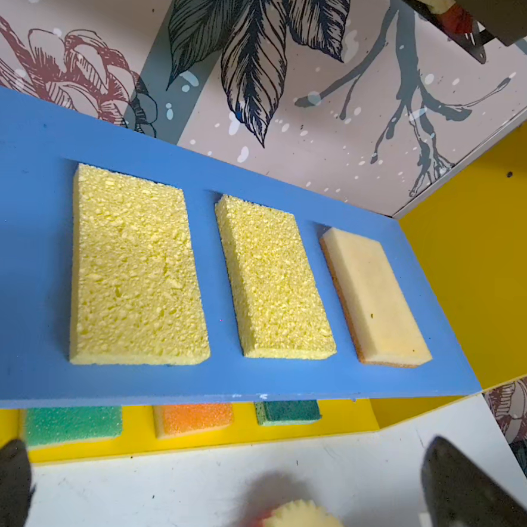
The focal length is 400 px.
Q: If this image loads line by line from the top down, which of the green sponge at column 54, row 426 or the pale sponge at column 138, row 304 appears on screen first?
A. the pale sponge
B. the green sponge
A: A. the pale sponge
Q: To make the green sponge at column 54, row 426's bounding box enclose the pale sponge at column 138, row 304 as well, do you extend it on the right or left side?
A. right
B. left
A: A. right
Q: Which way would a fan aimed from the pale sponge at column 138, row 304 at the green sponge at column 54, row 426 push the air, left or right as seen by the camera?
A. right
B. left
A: B. left
